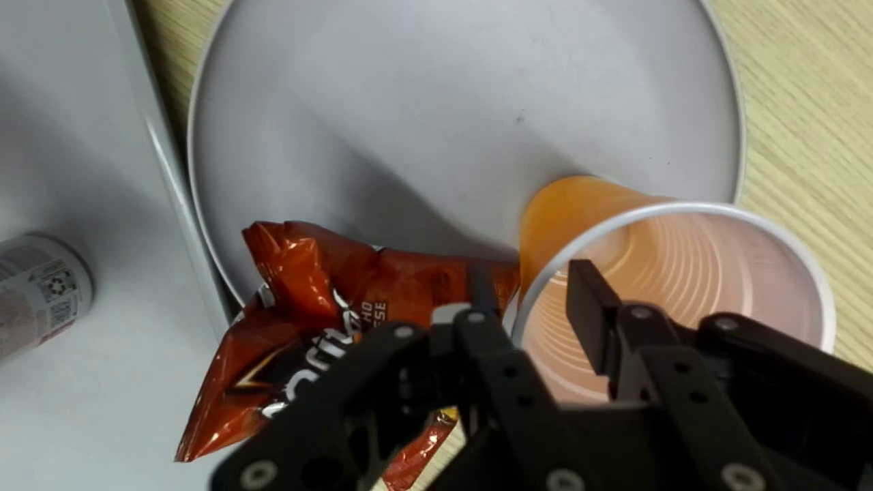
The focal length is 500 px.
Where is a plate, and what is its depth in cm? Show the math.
Position in the image: (392, 113)
Opposite edges: (189, 159), (733, 72)
Size in pixels = sqrt((733 - 189)**2 + (159 - 72)**2) = 551 px
Real size ~ 25.9 cm
Distance from the camera = focal length * real size / size in pixels = 500 * 25.9 / 551 = 23.5 cm
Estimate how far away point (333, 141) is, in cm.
25.1
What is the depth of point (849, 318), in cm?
26.8
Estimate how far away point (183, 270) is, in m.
0.280
